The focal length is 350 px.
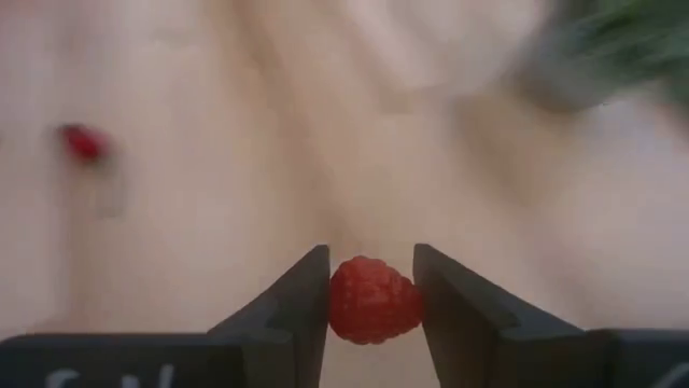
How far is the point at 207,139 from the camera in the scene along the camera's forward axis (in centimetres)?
21.9

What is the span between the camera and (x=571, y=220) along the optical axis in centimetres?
24.5

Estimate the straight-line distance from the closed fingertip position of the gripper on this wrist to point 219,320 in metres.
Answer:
0.098

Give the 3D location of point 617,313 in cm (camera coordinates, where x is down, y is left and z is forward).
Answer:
(7.3, -17.1, 21.3)

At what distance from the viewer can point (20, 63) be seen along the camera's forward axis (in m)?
0.220

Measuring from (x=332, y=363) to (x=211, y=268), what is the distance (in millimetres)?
76

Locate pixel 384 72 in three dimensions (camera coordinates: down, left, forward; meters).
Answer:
(-0.102, -0.036, 0.289)

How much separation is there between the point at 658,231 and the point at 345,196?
0.240 m

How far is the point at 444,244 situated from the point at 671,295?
16.0 centimetres

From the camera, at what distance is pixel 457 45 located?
33.3 cm

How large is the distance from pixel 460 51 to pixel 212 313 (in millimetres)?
306

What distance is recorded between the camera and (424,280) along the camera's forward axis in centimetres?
9.2

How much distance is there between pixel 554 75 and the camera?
27.4cm

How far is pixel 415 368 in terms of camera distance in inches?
6.80

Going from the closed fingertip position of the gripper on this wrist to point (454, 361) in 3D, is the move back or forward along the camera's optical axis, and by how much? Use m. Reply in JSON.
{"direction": "back", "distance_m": 0.034}

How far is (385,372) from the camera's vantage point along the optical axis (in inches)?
6.66

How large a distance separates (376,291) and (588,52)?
10.22 inches

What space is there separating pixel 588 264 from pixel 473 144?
4.38 inches

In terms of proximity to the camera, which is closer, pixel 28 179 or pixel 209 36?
pixel 28 179

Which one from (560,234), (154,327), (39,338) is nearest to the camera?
(39,338)

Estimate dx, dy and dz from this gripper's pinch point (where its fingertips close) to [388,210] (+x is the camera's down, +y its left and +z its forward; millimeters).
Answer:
(-9, -19, 109)

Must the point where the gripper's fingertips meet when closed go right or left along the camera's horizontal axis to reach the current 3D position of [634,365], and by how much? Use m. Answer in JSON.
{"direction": "right", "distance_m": 0.020}

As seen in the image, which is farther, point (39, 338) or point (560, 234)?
point (560, 234)

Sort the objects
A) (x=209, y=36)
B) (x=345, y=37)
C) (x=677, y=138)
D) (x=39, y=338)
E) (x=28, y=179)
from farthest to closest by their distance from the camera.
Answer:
(x=677, y=138), (x=345, y=37), (x=209, y=36), (x=28, y=179), (x=39, y=338)

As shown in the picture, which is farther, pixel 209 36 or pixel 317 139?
pixel 209 36

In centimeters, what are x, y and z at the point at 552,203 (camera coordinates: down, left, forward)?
(0.5, -15.3, 25.0)

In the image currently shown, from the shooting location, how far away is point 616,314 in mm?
213
